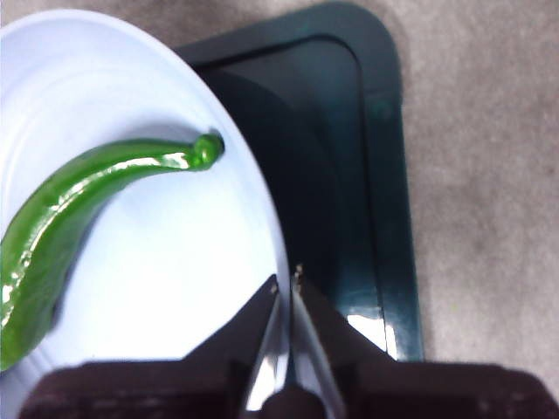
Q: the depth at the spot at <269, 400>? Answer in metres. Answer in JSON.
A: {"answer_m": 0.066}
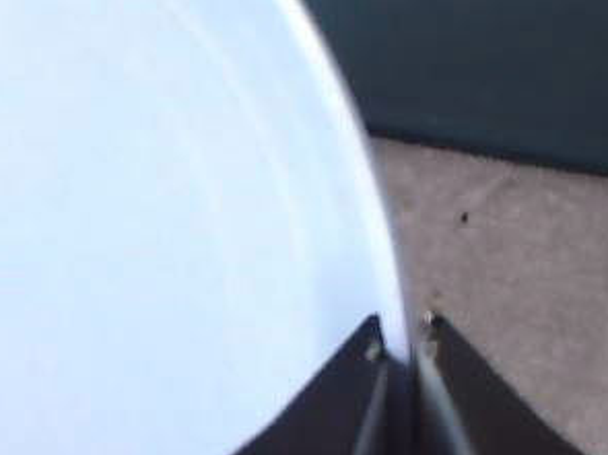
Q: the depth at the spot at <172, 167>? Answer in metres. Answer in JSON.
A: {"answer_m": 0.164}
